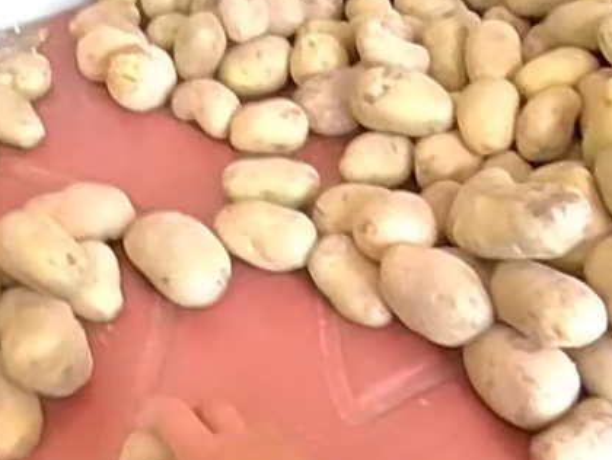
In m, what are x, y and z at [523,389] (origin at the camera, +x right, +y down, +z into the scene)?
(0.141, 0.103, 0.573)

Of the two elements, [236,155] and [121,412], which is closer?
[121,412]

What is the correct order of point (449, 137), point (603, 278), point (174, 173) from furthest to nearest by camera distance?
point (174, 173)
point (449, 137)
point (603, 278)

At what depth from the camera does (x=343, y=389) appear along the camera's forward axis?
0.639m

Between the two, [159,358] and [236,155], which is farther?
[236,155]

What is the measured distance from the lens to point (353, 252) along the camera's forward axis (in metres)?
0.657

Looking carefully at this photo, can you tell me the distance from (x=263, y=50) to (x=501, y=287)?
365 mm

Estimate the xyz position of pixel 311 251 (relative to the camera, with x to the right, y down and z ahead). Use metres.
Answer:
(0.004, 0.016, 0.676)

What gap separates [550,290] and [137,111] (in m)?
0.450

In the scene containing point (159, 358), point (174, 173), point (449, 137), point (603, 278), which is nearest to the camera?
point (603, 278)

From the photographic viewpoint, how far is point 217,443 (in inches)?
20.51

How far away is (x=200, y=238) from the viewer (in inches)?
26.91

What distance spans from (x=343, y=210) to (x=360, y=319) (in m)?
0.088

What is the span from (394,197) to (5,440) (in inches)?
12.57

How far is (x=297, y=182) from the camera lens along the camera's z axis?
0.729m

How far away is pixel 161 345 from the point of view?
0.665 meters

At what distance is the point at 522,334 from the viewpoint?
1.920ft

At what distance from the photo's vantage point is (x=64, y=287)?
2.063 ft

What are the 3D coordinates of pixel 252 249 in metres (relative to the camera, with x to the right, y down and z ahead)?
(-0.041, 0.015, 0.677)

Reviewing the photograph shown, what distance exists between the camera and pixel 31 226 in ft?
2.095

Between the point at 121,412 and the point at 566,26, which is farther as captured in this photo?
the point at 566,26

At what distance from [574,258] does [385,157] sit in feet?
0.650

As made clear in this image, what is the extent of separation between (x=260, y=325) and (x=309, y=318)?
38 mm
